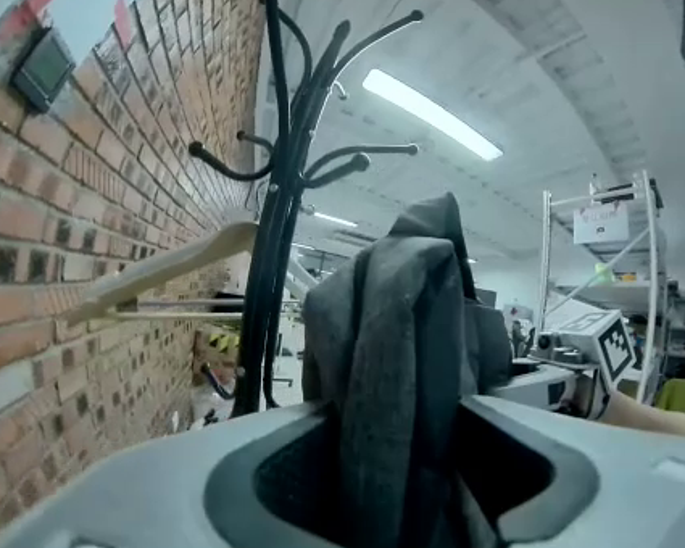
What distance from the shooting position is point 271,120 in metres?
2.489

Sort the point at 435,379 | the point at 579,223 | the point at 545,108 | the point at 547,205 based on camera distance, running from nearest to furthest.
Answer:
the point at 435,379, the point at 579,223, the point at 547,205, the point at 545,108

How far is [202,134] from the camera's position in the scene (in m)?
0.958

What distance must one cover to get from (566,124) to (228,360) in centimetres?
329.0

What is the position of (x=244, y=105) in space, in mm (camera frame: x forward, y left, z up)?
(1402, 669, 1056)

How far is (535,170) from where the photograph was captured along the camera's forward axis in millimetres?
2066

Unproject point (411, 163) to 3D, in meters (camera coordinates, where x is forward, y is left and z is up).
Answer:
(2.844, -0.821, 1.413)

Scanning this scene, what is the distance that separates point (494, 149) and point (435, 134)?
82.7 centimetres

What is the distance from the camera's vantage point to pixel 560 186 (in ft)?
6.949

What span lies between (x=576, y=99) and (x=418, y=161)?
186.2 cm

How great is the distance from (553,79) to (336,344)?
205.6 cm

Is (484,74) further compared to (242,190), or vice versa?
(242,190)

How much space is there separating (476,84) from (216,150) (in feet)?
6.051

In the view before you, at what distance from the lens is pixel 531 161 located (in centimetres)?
198.8

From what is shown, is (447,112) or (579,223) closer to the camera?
(579,223)

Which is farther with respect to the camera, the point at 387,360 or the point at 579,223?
the point at 579,223

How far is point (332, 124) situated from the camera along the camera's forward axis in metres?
2.472

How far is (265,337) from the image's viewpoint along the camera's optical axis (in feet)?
1.087

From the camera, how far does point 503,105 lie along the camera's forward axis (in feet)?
4.889

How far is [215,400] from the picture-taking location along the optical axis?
1.581 metres

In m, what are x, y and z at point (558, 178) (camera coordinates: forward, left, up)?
(2.012, -2.418, 1.186)

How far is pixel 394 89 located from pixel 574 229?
1389mm

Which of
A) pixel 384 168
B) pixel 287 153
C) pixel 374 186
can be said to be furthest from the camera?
pixel 374 186
